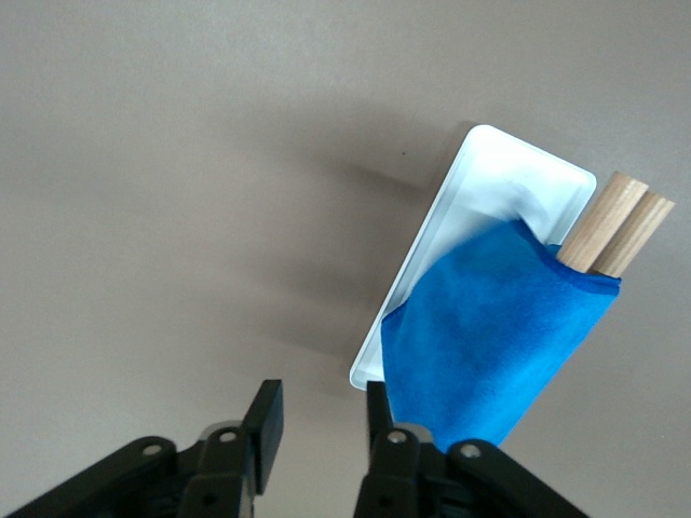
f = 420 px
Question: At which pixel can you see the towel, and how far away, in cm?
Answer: (x=485, y=335), 23.4 centimetres

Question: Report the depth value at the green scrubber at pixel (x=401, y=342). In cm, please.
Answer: I can't tell, because I don't see any green scrubber.

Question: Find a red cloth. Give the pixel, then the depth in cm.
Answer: No red cloth in view, so I can't say.

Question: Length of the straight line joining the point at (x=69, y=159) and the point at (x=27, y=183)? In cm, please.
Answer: It comes to 3.9 centimetres.

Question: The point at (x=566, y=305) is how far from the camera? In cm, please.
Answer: Depth: 20.7 centimetres.

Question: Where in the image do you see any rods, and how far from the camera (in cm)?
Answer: (x=614, y=221), 19.0 centimetres

